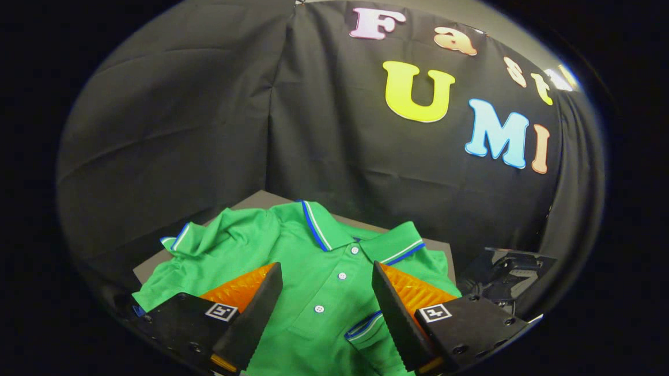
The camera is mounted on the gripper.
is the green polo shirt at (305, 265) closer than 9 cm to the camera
No.

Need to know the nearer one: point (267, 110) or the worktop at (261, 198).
The worktop at (261, 198).

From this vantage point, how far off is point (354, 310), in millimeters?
150 mm.

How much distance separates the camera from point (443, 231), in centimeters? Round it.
77 cm.

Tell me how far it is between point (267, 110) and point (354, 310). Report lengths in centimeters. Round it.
79 cm.

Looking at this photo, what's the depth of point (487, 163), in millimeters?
621 mm.

